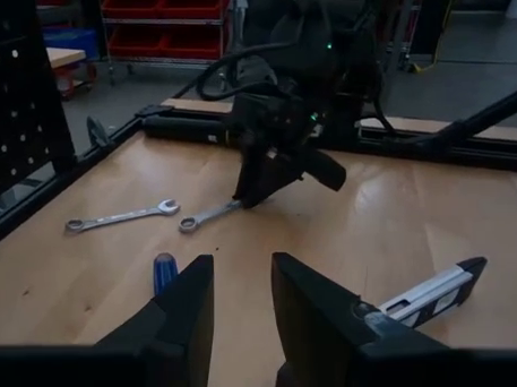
Left or right: where is the wrench near (x=167, y=208) relative to the jaws? Answer in a sentence.
Answer: The lateral correction needed for the wrench near (x=167, y=208) is to the left.
How much reach is still needed along the approach axis to get level with the wrench near (x=167, y=208), in cm? No need to be exact. Answer in a sentence.
Answer: Along the tool axis, the wrench near (x=167, y=208) sits beyond the tool tip by 34 centimetres.
